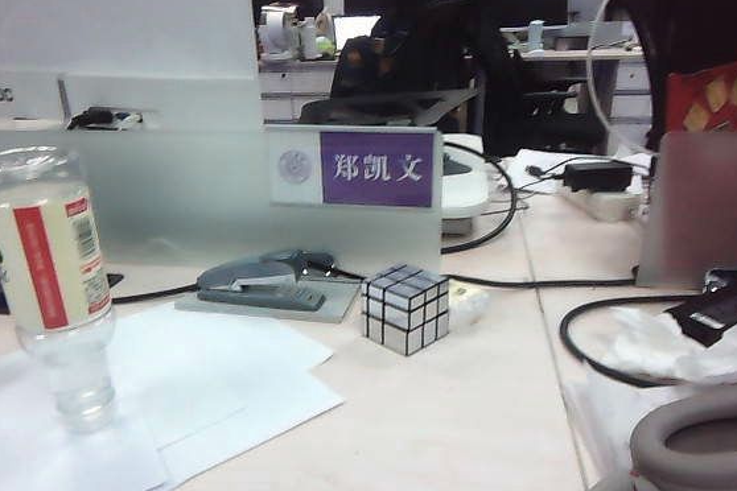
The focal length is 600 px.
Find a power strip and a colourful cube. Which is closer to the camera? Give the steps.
Power strip: at (606, 207), depth ≈ 82.6 cm
Colourful cube: at (404, 297), depth ≈ 50.7 cm
Compare the depths: 50.7 < 82.6
Answer: colourful cube
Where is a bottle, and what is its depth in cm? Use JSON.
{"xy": [35, 205], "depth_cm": 36.4}
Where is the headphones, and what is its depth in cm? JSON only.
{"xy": [692, 446], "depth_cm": 35.6}
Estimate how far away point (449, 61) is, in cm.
154.4
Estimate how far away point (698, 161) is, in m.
0.575
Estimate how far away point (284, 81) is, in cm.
391.2
